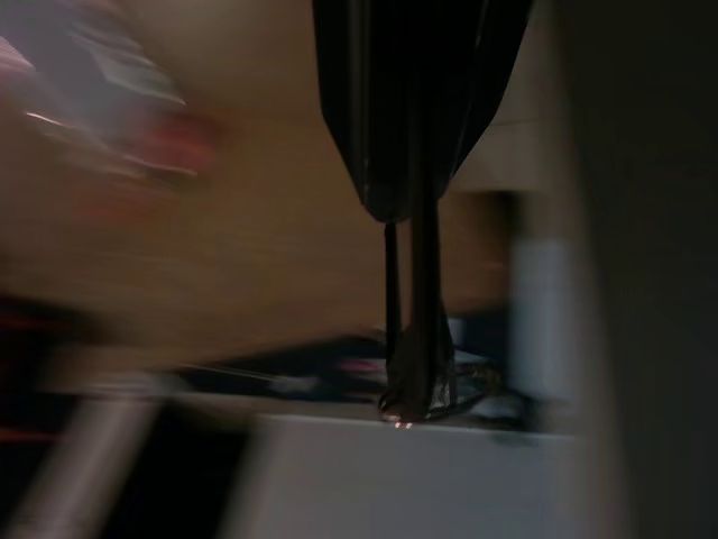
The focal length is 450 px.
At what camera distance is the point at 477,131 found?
76 millimetres

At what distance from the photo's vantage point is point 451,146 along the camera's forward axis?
7.4 centimetres

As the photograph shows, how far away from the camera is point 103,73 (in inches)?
6.83

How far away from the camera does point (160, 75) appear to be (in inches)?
6.77

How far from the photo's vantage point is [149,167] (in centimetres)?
20.9

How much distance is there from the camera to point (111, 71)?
172 mm

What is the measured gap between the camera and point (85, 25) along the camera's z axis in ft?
0.53

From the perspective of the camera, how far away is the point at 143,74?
6.78 inches
